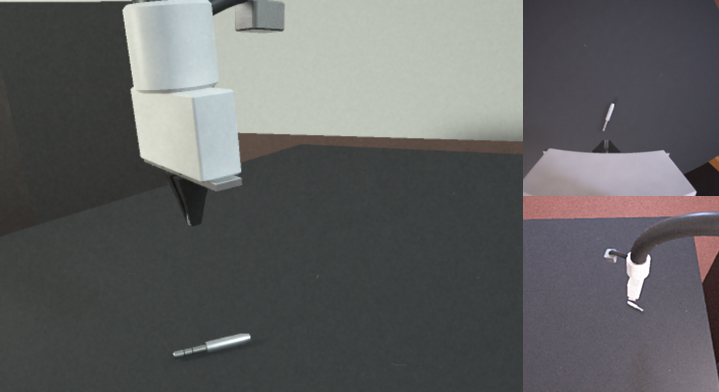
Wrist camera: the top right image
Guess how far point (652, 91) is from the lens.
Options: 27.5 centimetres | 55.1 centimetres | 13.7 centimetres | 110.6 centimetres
27.5 centimetres
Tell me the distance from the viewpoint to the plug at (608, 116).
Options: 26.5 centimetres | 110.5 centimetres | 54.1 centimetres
26.5 centimetres
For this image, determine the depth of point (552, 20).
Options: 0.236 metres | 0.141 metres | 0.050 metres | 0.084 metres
0.236 metres
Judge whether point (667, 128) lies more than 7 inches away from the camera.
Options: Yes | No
Yes
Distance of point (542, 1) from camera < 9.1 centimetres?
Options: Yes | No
No
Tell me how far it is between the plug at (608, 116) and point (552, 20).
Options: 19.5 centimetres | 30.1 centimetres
30.1 centimetres
